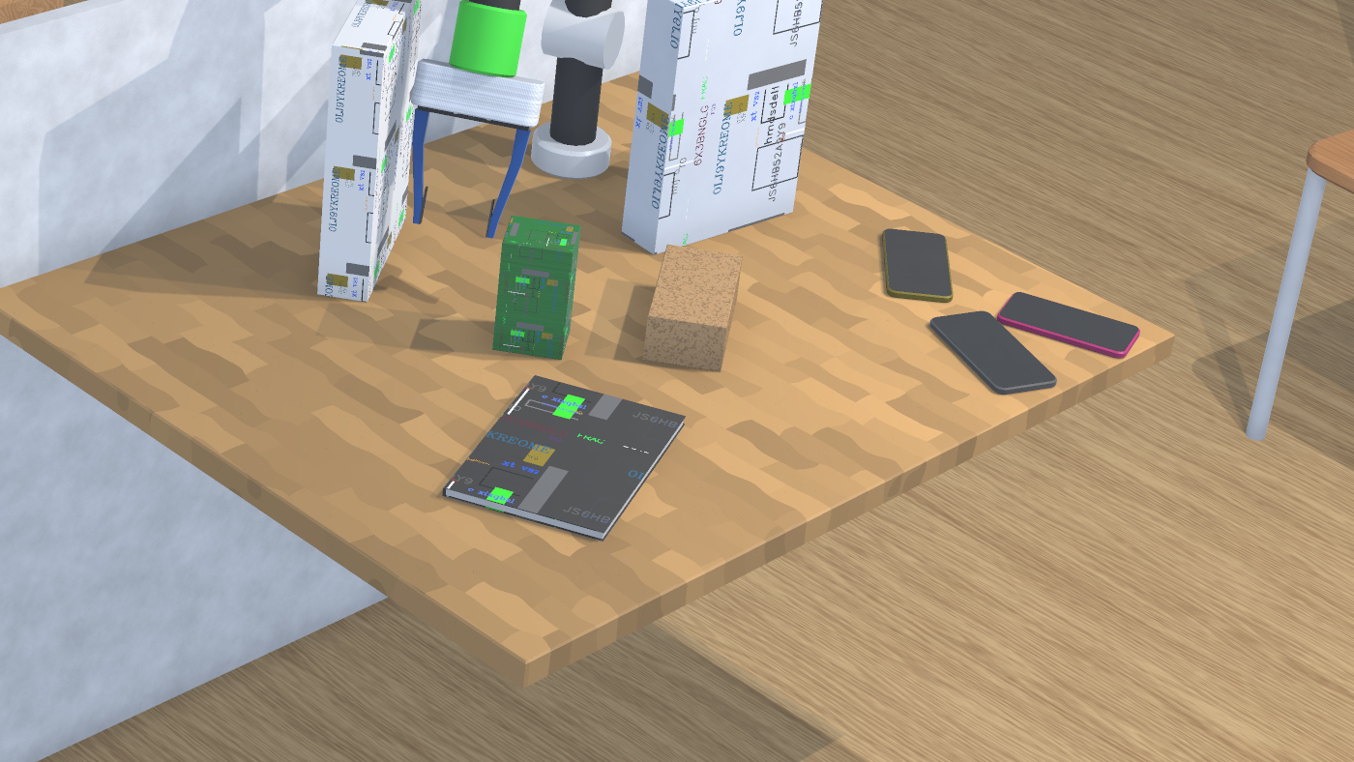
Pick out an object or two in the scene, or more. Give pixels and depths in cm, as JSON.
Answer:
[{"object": "box", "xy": [536, 287], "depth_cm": 311.8}]

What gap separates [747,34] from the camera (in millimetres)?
3312

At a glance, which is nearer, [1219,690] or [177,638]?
[177,638]

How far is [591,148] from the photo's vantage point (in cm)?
350.6

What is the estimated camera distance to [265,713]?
365.9 centimetres

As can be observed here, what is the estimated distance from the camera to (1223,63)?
5639mm

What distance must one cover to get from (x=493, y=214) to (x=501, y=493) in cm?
39.7

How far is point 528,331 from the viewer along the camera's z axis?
314.4 centimetres

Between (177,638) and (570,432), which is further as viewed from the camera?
(177,638)

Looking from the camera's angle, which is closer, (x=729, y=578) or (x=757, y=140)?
(x=729, y=578)

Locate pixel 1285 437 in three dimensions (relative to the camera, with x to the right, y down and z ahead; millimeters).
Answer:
(882, 82, 4486)

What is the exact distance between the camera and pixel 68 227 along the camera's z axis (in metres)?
3.217

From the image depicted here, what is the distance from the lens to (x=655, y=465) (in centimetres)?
300.0

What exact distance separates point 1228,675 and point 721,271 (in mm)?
1076

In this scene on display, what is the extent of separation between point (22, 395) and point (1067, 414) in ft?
5.704

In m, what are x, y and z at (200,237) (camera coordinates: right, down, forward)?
(-0.507, -0.153, 3.298)

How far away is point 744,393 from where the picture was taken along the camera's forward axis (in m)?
3.141

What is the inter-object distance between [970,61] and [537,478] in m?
2.746
